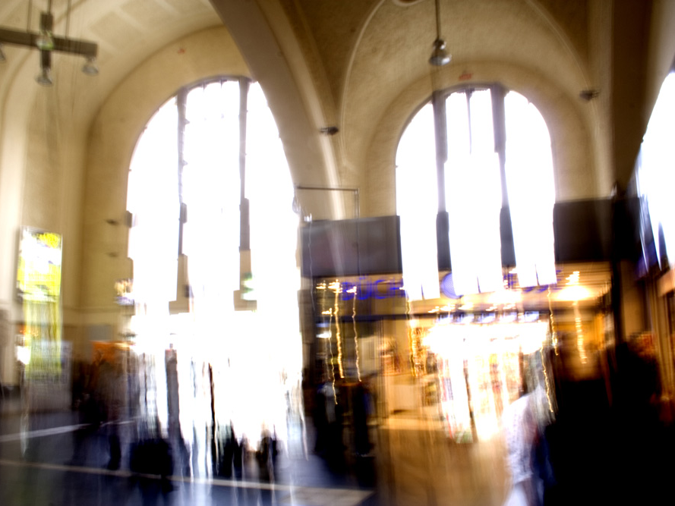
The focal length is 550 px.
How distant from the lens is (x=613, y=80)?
6.38 m

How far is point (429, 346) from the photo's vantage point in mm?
9022

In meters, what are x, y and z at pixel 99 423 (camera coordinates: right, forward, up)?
(-2.50, 5.77, -1.79)

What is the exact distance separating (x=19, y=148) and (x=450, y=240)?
9090 mm

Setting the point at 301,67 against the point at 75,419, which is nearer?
the point at 301,67

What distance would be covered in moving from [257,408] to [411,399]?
273cm

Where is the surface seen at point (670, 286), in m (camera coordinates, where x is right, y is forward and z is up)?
(2.93, 4.89, -0.29)

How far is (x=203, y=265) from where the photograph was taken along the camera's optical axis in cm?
1296

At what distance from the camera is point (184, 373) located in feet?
19.8

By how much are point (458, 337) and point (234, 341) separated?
471 centimetres

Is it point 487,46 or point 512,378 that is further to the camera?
point 512,378

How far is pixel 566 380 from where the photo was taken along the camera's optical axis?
2.21 meters

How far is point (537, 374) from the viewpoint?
725cm

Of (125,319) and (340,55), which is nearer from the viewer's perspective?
(340,55)

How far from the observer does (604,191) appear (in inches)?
282

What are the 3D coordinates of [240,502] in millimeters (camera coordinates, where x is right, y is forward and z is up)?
(-689, 3908, -1770)

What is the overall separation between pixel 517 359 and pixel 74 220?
8.53 meters

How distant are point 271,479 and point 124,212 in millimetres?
7750

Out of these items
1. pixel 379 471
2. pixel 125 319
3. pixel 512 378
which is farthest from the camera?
pixel 125 319

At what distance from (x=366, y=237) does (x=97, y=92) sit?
692cm

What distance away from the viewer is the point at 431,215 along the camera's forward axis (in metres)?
8.06

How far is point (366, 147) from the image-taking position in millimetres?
9075

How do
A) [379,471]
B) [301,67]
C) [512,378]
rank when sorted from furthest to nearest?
[512,378], [301,67], [379,471]
